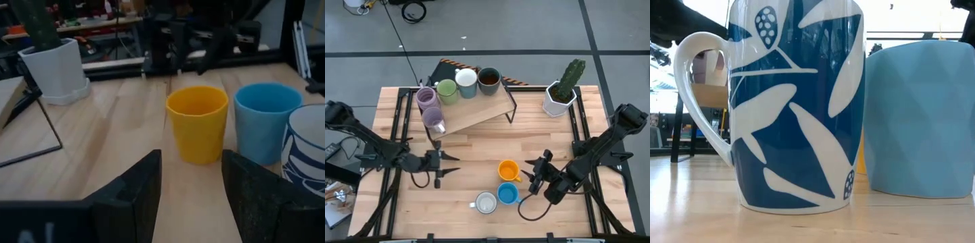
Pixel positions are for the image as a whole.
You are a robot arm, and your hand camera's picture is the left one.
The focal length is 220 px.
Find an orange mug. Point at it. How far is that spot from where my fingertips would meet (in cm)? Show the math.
Where the fingertips would meet: pixel (195, 161), depth ≈ 11.0 cm
Orange mug: pixel (197, 124), depth ≈ 28.6 cm
Forward = object depth - fingertip depth = 28.6 - 11.0 = 17.6 cm
Right of the fingertips ≈ 1.8 cm
Down from the fingertips ≈ -1.8 cm
Straight-line distance = √(forward² + right² + down²) = √(17.6² + 1.8² + (-1.8)²) = 17.8 cm
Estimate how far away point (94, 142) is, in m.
0.424
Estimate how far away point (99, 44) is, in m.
3.430
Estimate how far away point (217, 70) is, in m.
0.643
